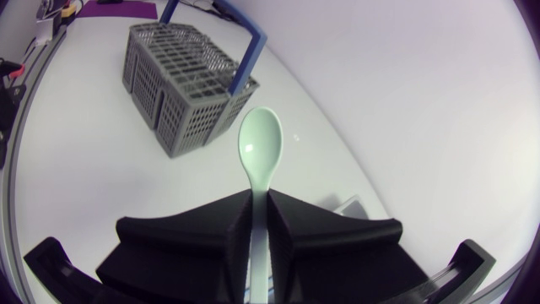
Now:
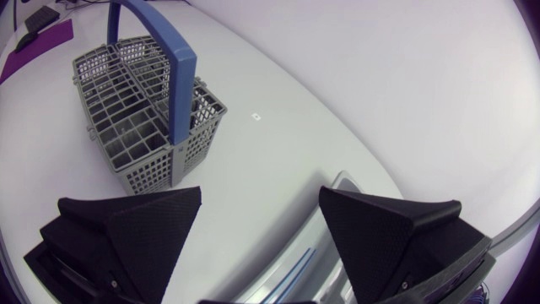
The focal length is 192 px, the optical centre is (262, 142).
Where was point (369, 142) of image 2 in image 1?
[380, 191]
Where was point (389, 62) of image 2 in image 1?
[410, 122]
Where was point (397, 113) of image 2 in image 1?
[409, 167]
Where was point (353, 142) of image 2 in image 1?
[366, 186]
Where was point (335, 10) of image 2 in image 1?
[375, 72]
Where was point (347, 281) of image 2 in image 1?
hidden
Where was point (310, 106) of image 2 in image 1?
[337, 147]
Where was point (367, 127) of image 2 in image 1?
[381, 176]
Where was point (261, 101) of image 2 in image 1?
[301, 129]
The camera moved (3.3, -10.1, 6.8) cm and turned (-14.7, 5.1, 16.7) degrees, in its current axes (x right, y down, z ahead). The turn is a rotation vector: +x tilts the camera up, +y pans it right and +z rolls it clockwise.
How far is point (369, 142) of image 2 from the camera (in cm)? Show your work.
In image 1: (380, 191)
Lens distortion: too large to triangulate
Estimated depth ≈ 56.3 cm
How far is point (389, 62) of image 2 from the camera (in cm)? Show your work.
In image 1: (410, 122)
Lens distortion: too large to triangulate
Estimated depth ≈ 41.5 cm
